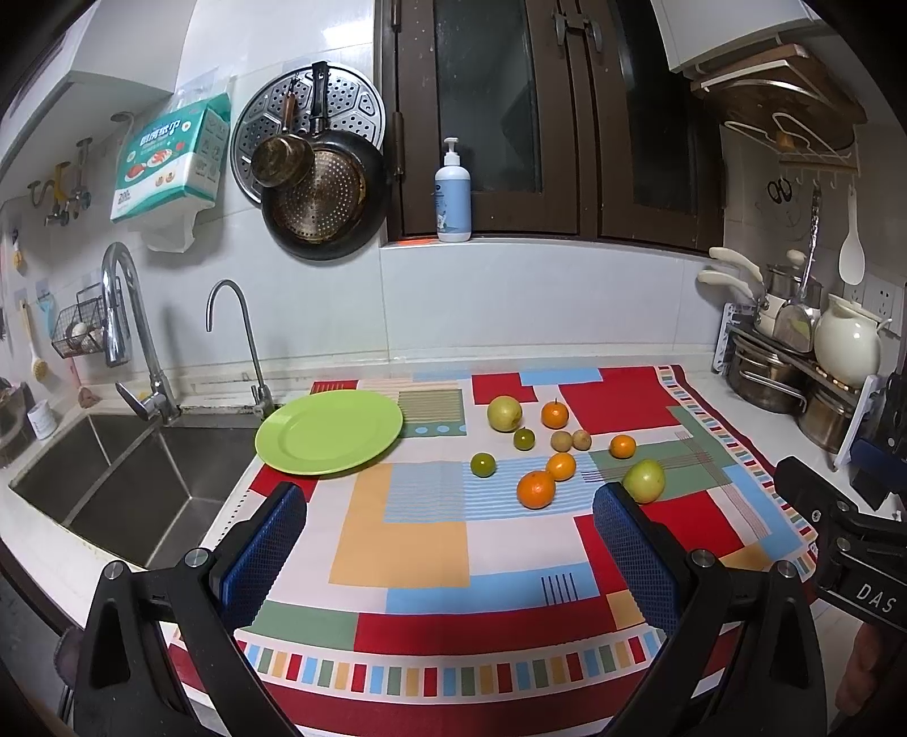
If the gripper were lined up over the bigger green apple @ <644, 481> but meant to reach the soap bottle @ <452, 193>, which way should it shift in the image, right or left? Left.
Using a depth slice that isolates whichever of the bigger green apple @ <644, 481> and the soap bottle @ <452, 193> is nearer, would the slice exclude the soap bottle @ <452, 193>? Yes.
Suppose you tipped the photo onto its side so its top edge faced right. Which of the soap bottle @ <452, 193> or the bigger green apple @ <644, 481> would sit nearer the right edge? The soap bottle.
Discarding the one that sits lower in the picture, which of the bigger green apple @ <644, 481> or the soap bottle @ <452, 193> is kept? The soap bottle.
